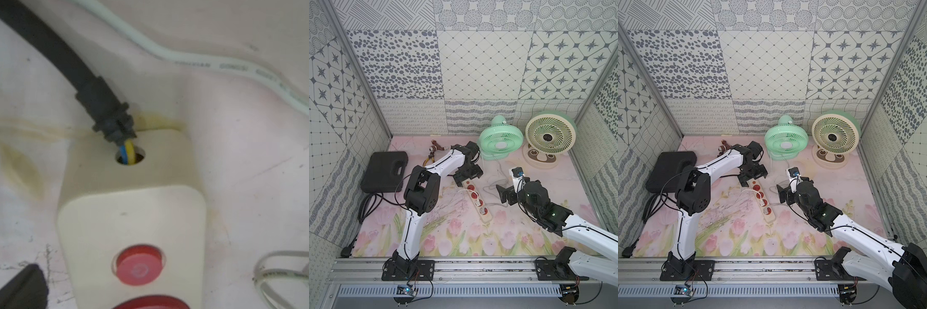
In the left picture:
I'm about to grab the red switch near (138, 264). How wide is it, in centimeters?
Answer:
1.6 cm
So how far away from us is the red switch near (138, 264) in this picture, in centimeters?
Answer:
9.9 cm
